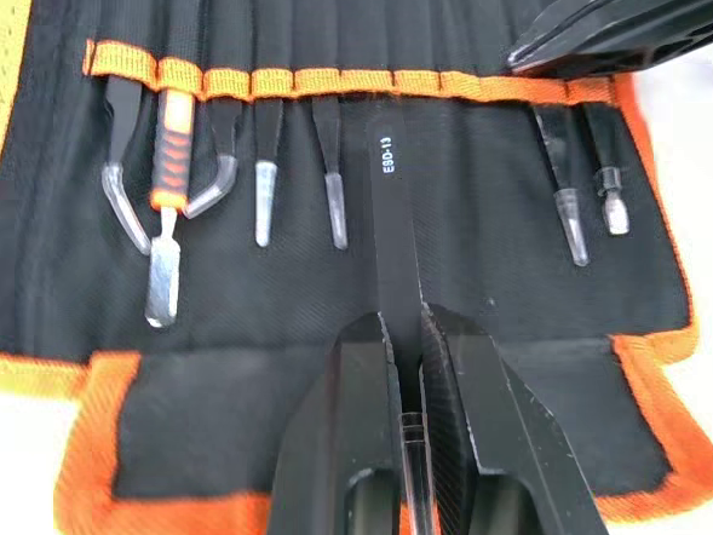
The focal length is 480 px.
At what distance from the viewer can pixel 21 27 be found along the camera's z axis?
0.13 m

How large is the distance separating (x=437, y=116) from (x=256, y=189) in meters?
0.06

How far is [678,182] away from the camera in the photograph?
5.95 inches

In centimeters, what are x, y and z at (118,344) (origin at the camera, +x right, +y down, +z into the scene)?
(-5.7, 1.8, 11.3)

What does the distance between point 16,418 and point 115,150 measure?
0.07 meters

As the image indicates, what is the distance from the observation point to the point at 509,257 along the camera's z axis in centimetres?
13.9

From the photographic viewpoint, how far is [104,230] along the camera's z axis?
0.400 feet

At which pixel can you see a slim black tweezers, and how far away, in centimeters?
(390, 218), 10.6 centimeters

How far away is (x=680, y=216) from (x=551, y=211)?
0.04m

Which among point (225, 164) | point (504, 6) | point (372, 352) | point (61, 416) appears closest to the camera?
point (372, 352)

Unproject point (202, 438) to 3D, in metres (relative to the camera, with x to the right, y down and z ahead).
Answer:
(-0.032, 0.035, 0.098)

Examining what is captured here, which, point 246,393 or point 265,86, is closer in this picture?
point 246,393

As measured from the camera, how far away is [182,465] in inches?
3.72

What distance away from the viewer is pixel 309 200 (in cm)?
13.5

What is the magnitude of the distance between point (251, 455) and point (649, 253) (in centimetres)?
12.6

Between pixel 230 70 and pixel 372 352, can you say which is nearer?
pixel 372 352

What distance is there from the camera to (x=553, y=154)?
0.502 feet

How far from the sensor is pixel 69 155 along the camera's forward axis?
12.5 centimetres
